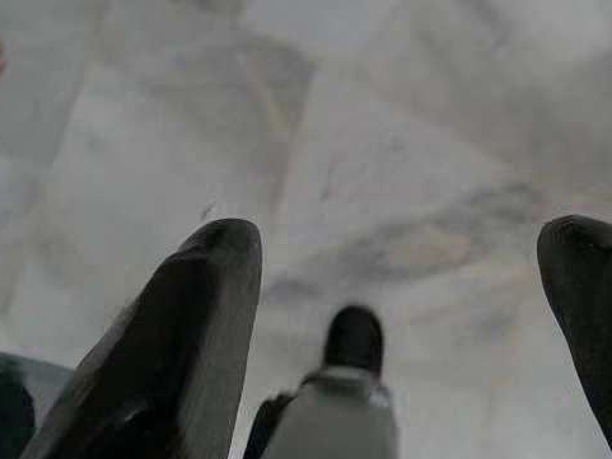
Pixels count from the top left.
Tell me which of the spot at pixel <0, 412> and the spot at pixel <424, 191> is more distant from the lens.
spot at pixel <424, 191>
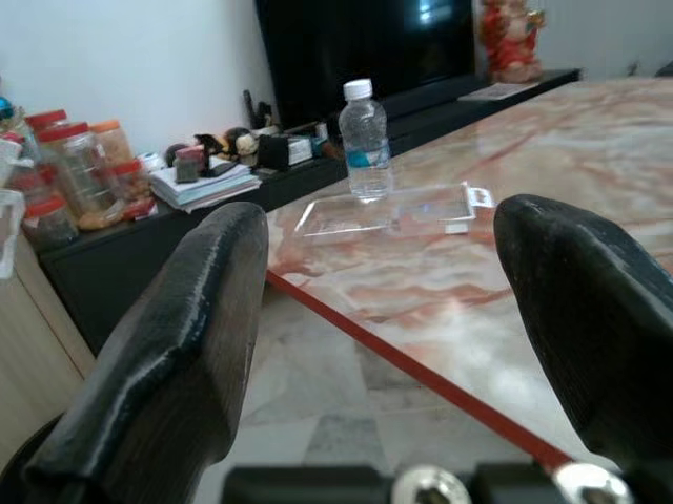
Tell me which of the spot at pixel <660, 180> and the spot at pixel <327, 293> is more distant from the lens.
spot at pixel <660, 180>
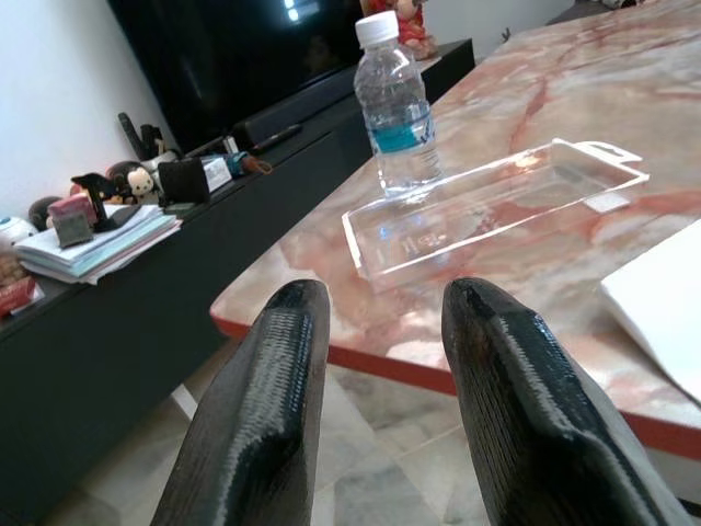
Tell me which of the spot at pixel <650, 57> and the spot at pixel <388, 311> is more distant from the lens.
spot at pixel <650, 57>
